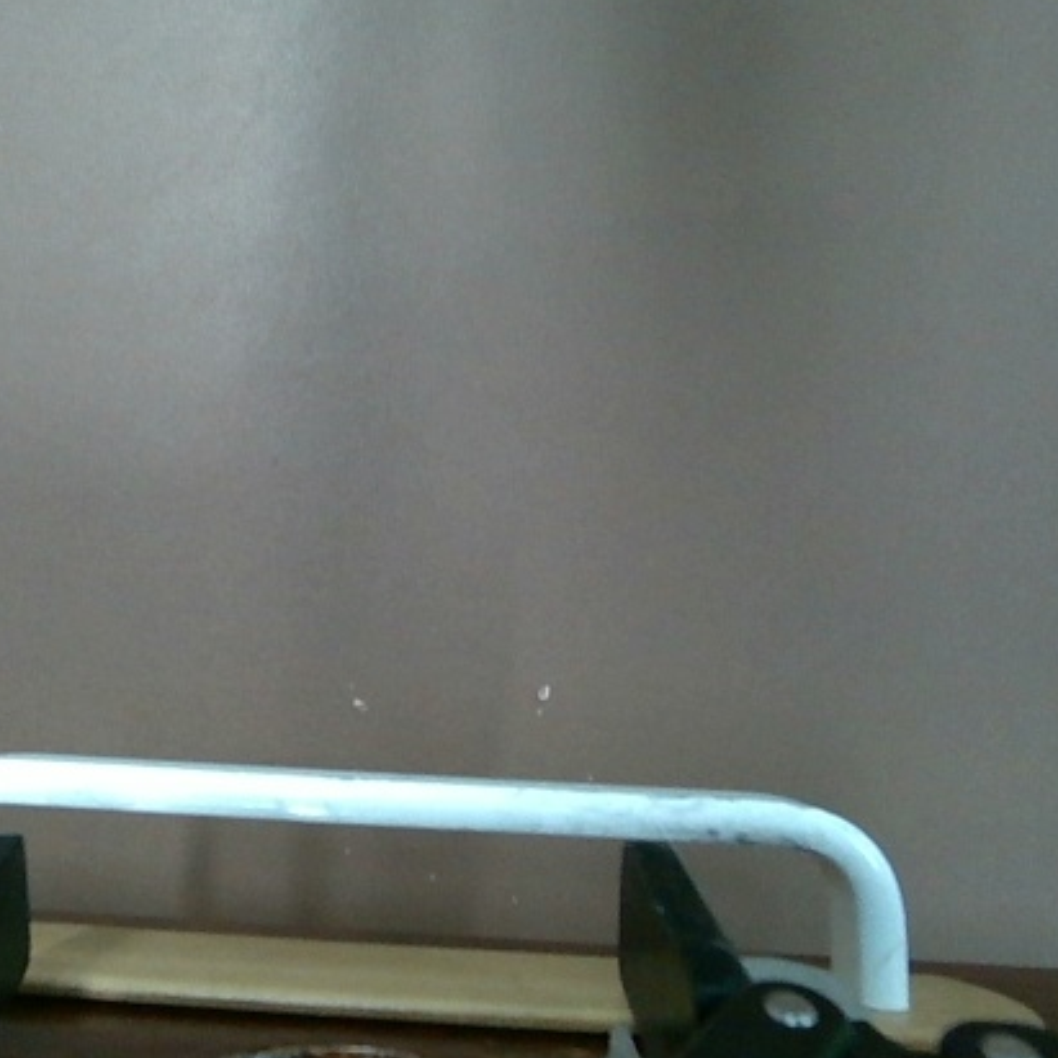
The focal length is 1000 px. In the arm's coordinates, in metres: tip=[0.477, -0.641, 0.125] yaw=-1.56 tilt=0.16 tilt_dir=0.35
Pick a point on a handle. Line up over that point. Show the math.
Handle: pixel (382, 796)
Where the gripper would land: (380, 751)
Gap right in the image ≈ 0.010 m
Gap up in the image ≈ 0.018 m (measured in the arm's xy plane; from this camera angle, the point appears below the landing spot)
Image right, in the arm's axes = (cos(yaw), sin(yaw)) = (cos(-1.56), sin(-1.56)) = (0.011, -1.000)
Image up, in the arm's axes = (-sin(yaw), cos(yaw)) = (1.000, 0.011)
Move = gap right × image right + gap up × image up = 0.010 × (0.011, -1.000) + 0.018 × (1.000, 0.011) = (0.018, -0.010) m
Goal = tip + move = (0.477, -0.641) + (0.018, -0.010) = (0.495, -0.651) m
Length of the move = √(0.018² + (-0.010)²) = 0.021 m
Lined up before the move (within 0.02 m)? 0.021 ≥ 0.02, so no
